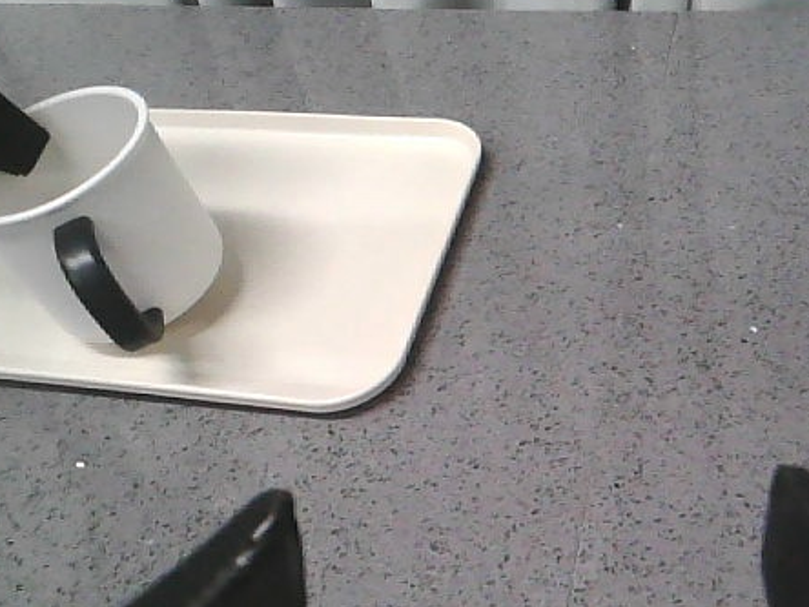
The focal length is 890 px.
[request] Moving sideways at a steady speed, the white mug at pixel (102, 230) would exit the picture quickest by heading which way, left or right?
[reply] left
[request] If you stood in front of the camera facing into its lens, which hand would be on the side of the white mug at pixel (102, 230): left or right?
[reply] right
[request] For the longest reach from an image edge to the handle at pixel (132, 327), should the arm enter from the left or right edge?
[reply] right
